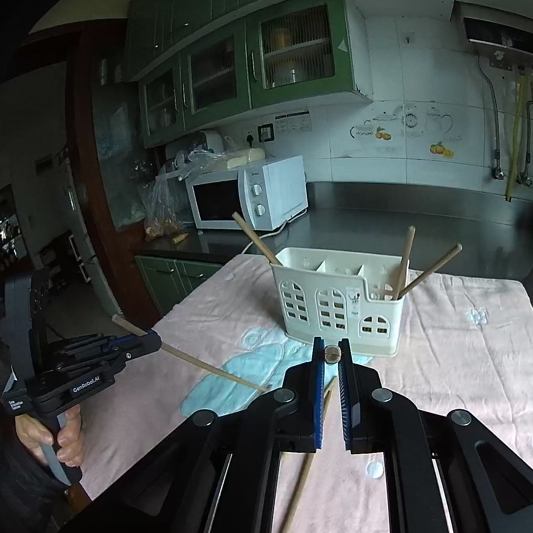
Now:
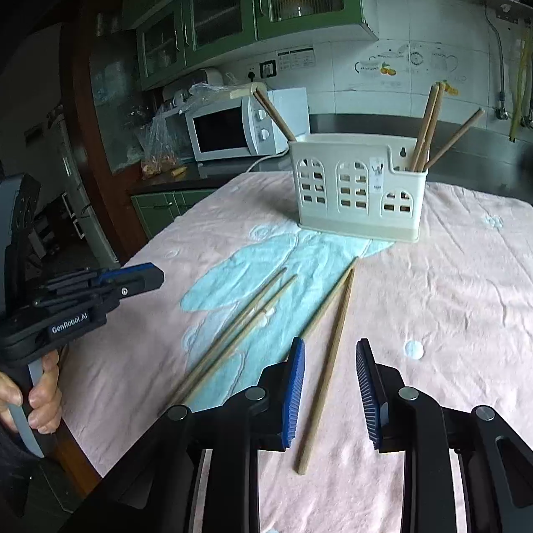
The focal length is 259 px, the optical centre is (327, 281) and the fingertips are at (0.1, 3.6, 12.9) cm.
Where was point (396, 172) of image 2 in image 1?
[372, 301]
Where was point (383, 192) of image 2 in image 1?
[360, 317]
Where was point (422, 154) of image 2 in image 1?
[402, 275]
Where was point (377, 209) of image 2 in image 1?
[356, 330]
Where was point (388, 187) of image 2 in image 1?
[365, 313]
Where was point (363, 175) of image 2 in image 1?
[340, 302]
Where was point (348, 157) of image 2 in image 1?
[326, 286]
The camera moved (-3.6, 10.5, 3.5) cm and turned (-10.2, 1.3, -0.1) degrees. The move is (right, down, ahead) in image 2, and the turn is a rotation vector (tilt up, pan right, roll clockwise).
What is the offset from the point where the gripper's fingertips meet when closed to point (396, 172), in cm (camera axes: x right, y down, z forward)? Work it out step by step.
Match in image 1: (372, 301)
Lens distortion: too large to triangulate
Depth by eye ≈ 30.2 cm
Right of the camera ≈ 8.9 cm
Down from the camera ≈ -13.9 cm
From the fingertips = (right, down, depth) - fingertips = (8.9, -13.9, 30.2) - (0.1, 3.6, 12.9) = (8.8, -17.5, 17.3) cm
Would the fingertips close on that exact spot? no
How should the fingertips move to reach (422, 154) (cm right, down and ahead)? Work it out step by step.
Match in image 1: (402, 275)
Lens distortion: too large to triangulate
Depth by eye ≈ 26.8 cm
Right of the camera ≈ 11.5 cm
Down from the camera ≈ -15.2 cm
From the fingertips = (right, down, depth) - fingertips = (11.5, -15.2, 26.8) - (0.1, 3.6, 12.9) = (11.4, -18.8, 13.9) cm
Would the fingertips close on that exact spot? no
